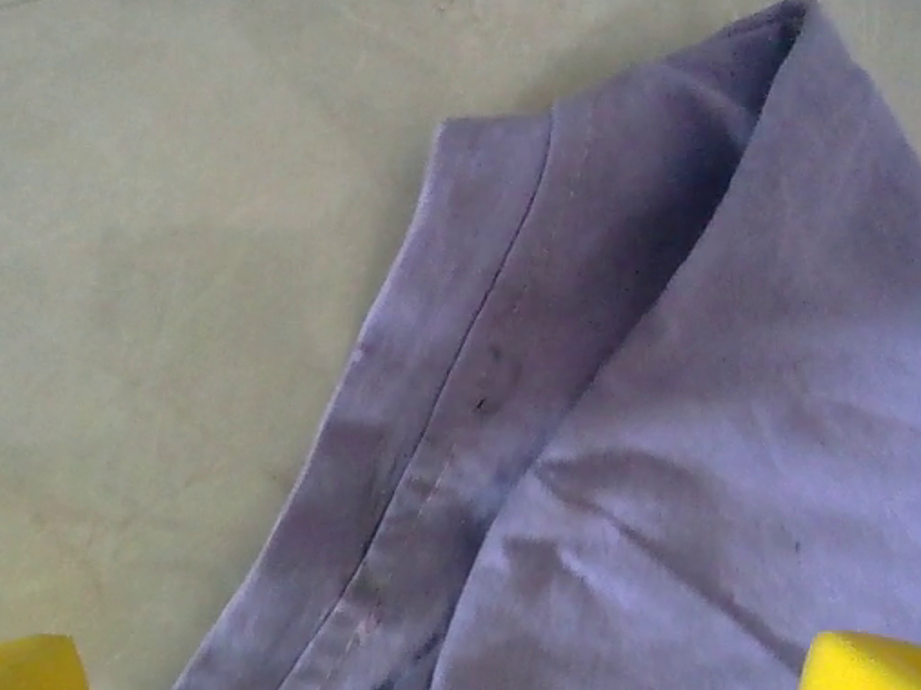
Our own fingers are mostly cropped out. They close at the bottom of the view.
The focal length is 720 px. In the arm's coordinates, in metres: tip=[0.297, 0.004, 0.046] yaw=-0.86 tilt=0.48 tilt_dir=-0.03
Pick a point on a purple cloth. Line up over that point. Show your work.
Purple cloth: pixel (678, 411)
Where the gripper would land: (387, 600)
Offset right in the image ≈ 0.053 m
Offset up in the image ≈ 0.029 m
Image right, in the arm's axes = (cos(yaw), sin(yaw)) = (cos(-0.86), sin(-0.86)) = (0.652, -0.758)
Image up, in the arm's axes = (-sin(yaw), cos(yaw)) = (0.758, 0.652)
Move = offset right × image right + offset up × image up = 0.053 × (0.652, -0.758) + 0.029 × (0.758, 0.652) = (0.057, -0.021) m
Target = tip + move = (0.297, 0.004) + (0.057, -0.021) = (0.354, -0.017) m
Length of the move = √(0.057² + (-0.021)²) = 0.061 m
Lined up already (within 0.02 m)? 0.061 ≥ 0.02, so no
